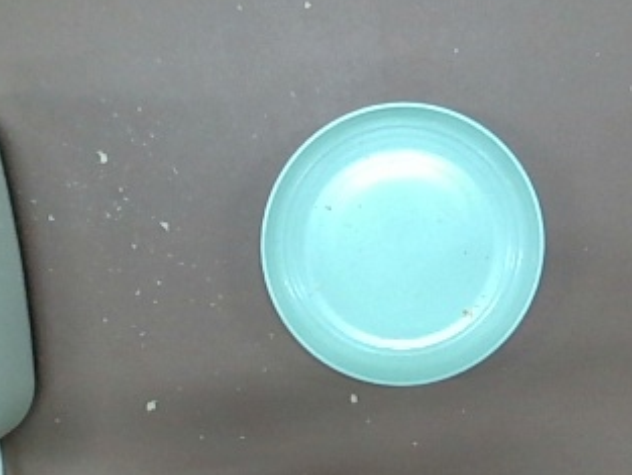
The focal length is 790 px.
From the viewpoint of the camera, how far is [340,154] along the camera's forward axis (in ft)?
1.831

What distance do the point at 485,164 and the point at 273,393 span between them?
22.6 centimetres

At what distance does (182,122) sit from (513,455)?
34.7cm

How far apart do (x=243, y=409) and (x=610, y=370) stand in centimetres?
27.6

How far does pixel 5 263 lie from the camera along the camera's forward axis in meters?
0.538

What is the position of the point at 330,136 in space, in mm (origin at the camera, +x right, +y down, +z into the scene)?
(10, -69, 548)

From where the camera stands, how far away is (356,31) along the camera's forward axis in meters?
0.564

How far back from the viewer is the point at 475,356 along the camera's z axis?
0.554 metres

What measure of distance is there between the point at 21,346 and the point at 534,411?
373 millimetres

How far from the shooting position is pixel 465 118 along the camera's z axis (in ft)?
1.768

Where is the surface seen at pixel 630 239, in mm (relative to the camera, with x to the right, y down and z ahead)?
(231, 2, 564)

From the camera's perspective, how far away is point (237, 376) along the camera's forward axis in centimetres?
57.9

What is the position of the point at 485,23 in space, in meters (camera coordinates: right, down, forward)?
(0.120, -0.151, 0.561)

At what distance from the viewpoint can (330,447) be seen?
0.579m

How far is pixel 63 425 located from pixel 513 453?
339mm

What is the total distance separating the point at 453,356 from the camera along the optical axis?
0.559 meters

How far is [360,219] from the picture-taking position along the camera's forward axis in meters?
0.565

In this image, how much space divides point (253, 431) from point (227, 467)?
0.035 meters
